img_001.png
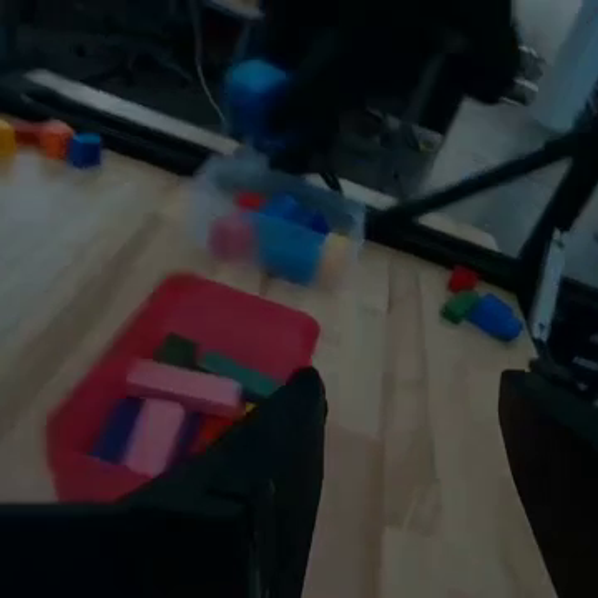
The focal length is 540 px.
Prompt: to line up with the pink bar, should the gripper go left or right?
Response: left

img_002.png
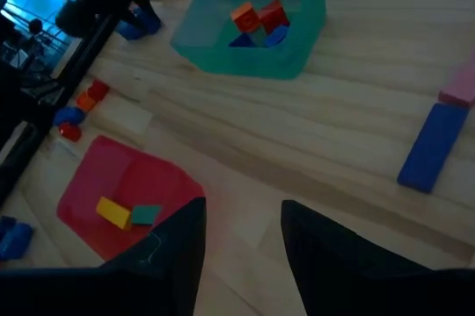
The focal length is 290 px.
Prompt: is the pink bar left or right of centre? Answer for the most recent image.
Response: right

